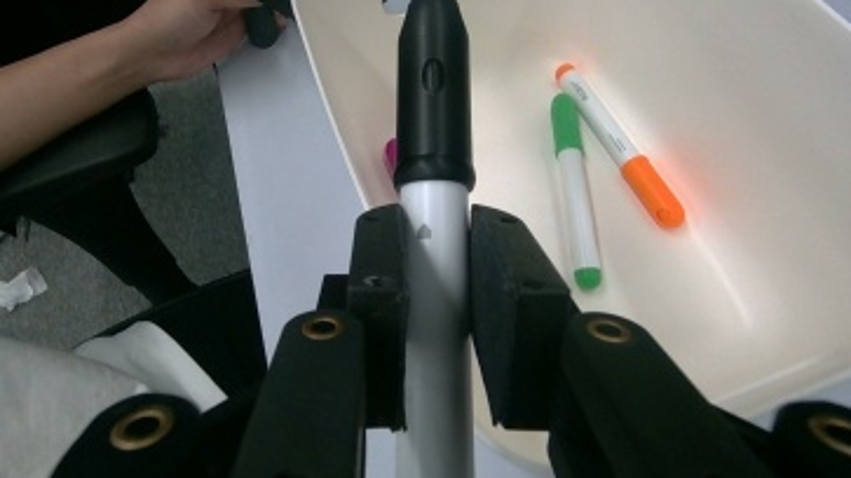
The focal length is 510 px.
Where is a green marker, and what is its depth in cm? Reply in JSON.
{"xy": [566, 115], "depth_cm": 32.5}
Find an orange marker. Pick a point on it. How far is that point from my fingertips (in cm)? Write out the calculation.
Where the fingertips would meet: pixel (424, 248), depth ≈ 11.2 cm
Orange marker: pixel (641, 176), depth ≈ 29.9 cm
Forward = object depth - fingertip depth = 29.9 - 11.2 = 18.7 cm
Right of the fingertips ≈ 14.3 cm
Down from the fingertips ≈ -2.8 cm
Distance = sqrt(forward^2 + right^2 + down^2) = sqrt(18.7^2 + 14.3^2 + (-2.8)^2) = 23.7 cm
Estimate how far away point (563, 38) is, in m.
0.343
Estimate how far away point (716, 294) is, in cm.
27.6
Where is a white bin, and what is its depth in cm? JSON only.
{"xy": [730, 71], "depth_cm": 24.1}
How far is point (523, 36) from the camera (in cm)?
34.2
